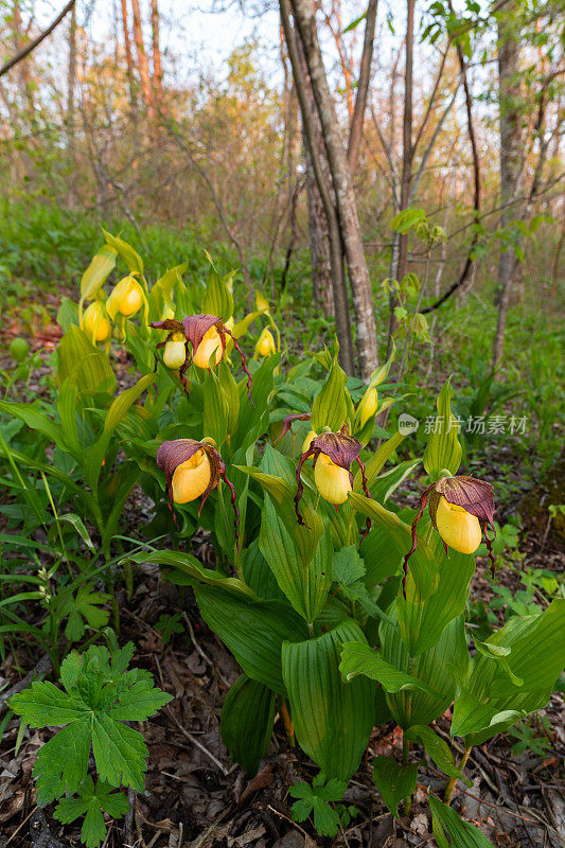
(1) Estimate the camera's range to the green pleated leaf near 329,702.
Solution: 51 cm
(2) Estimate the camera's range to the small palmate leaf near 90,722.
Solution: 45 cm
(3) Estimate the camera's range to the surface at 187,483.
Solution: 47 cm
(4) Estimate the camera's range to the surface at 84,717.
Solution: 46 cm
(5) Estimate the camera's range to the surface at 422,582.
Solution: 50 cm
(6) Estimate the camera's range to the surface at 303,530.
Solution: 50 cm
